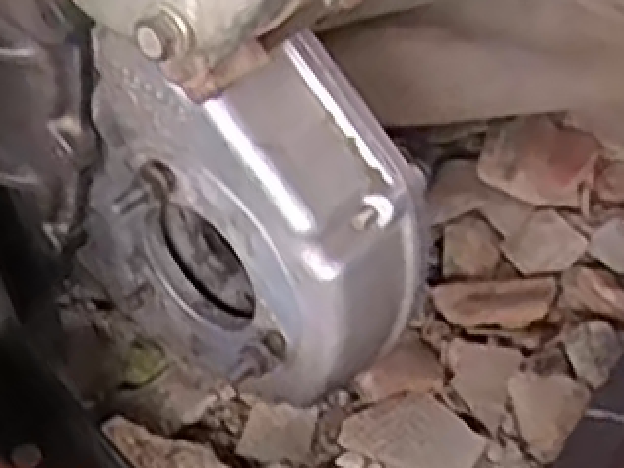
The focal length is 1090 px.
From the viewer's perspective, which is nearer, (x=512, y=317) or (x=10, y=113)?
(x=10, y=113)

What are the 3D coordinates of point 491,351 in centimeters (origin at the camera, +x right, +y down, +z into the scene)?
(12.4, 8.1, 76.1)

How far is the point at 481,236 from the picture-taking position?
2.711 ft

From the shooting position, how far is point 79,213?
20.42 inches

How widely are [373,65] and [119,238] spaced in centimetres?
40.4

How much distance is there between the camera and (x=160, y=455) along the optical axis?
2.291 ft

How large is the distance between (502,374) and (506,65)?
9.89 inches

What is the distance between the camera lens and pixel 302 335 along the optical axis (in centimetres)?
45.6

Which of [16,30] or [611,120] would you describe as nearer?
[16,30]

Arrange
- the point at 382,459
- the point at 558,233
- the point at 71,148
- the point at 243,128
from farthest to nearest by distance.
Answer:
the point at 558,233
the point at 382,459
the point at 71,148
the point at 243,128

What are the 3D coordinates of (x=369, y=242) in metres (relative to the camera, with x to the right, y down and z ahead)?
(0.022, 0.004, 0.433)

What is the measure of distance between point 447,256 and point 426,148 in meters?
0.14

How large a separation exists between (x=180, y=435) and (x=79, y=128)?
1.046ft

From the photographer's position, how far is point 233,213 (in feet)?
1.44

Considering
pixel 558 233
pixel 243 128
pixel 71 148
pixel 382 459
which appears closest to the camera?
pixel 243 128

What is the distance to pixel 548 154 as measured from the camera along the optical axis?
850 mm

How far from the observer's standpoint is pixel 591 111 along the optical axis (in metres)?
0.86

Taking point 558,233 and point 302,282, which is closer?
point 302,282

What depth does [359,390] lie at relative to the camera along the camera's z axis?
75.3 cm

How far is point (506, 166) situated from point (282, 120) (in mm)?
445

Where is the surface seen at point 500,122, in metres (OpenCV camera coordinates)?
(0.149, -0.088, 0.878)

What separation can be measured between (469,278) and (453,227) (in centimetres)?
4.3

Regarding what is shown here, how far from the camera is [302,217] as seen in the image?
42.2 centimetres
